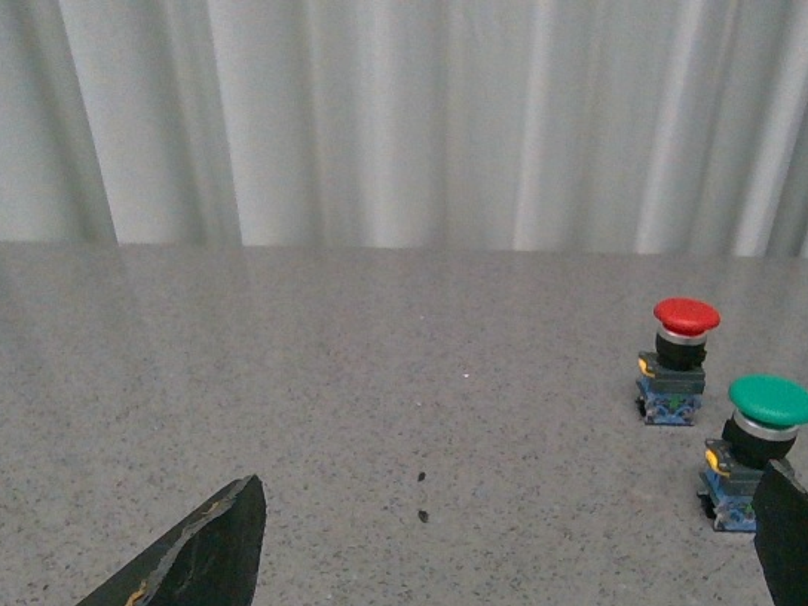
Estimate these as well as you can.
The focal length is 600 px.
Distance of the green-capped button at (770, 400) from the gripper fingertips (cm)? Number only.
22.3

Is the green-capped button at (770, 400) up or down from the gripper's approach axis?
down

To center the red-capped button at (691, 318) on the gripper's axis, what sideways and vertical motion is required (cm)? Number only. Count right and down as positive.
[13.7, 8.2]

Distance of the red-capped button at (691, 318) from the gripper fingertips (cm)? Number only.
28.8

